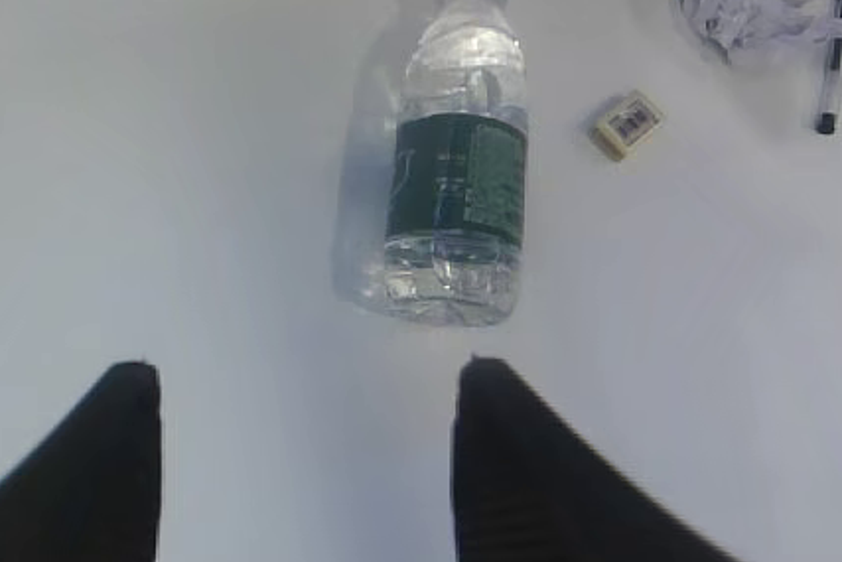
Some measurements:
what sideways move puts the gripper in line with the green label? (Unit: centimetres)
6.7 centimeters to the right
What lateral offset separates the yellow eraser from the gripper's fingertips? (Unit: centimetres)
16.4 centimeters to the right
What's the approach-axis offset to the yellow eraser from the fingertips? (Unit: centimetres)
35.7 centimeters
